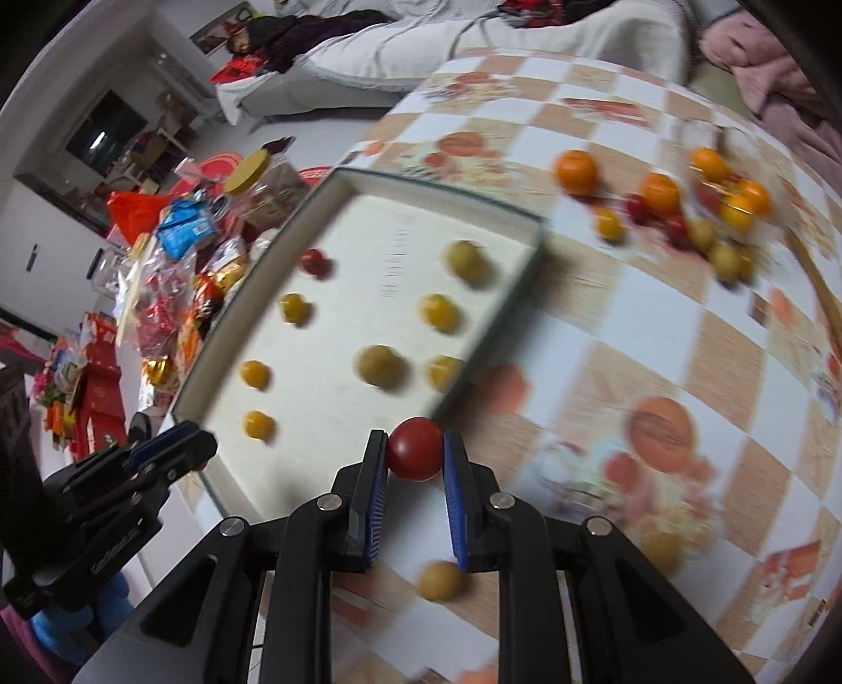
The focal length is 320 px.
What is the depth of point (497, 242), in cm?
21.6
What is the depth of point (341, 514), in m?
0.075
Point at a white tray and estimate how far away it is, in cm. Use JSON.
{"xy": [384, 229], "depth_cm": 25.5}
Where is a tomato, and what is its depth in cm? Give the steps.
Location: (416, 442)
Endpoints: (414, 417), (414, 480)
Size in the image = 480 - 417 = 63 px
Physical size ≈ 2.3 cm
Depth = focal length · physical size / size in the image = 320 · 2.3 / 63 = 11.7 cm
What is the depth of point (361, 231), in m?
0.263
